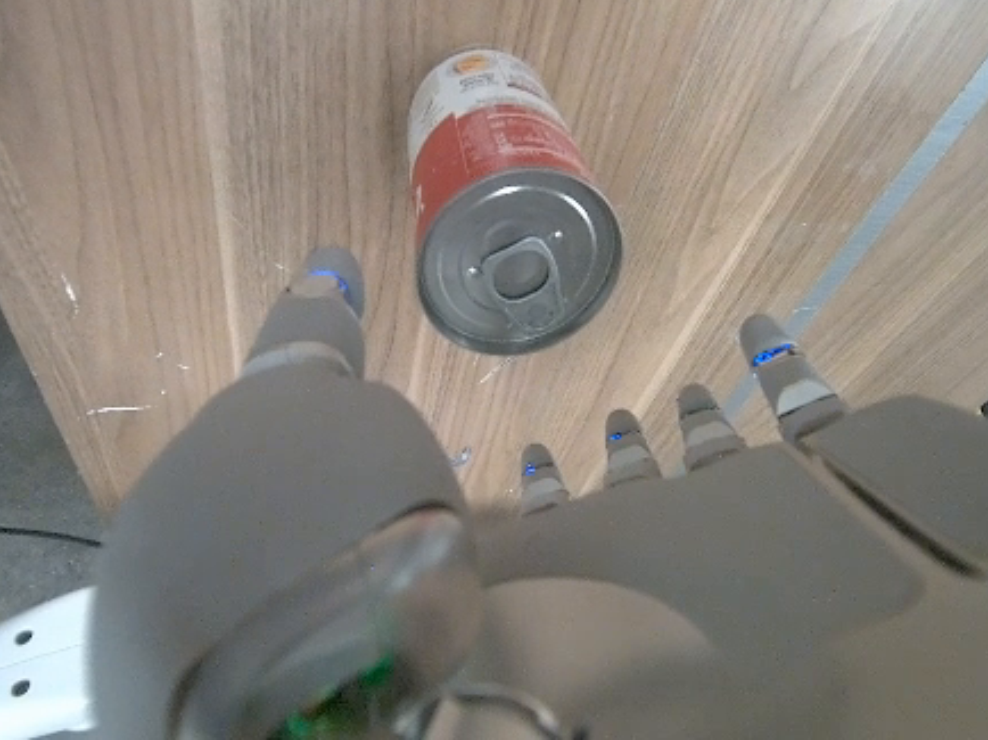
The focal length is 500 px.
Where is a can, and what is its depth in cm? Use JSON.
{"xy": [517, 231], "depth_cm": 15.5}
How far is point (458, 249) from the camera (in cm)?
15.5
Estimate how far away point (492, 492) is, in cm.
44.1
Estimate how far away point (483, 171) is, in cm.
14.3
